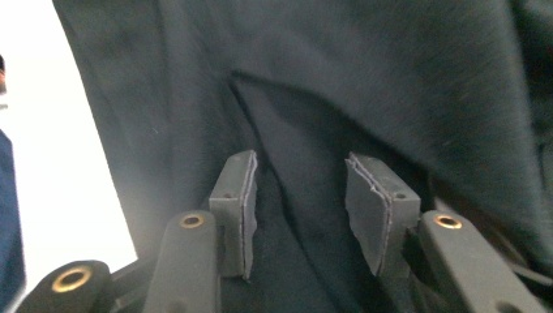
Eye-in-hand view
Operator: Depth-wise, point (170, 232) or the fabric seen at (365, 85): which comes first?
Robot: Point (170, 232)
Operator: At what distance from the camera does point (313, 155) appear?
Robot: 12.8 centimetres
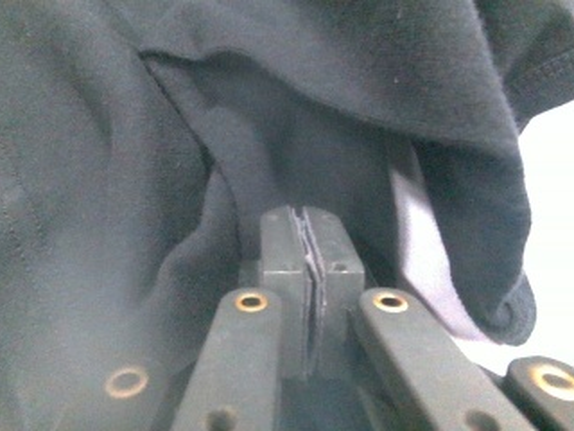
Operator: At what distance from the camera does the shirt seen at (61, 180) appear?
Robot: 13.1 centimetres
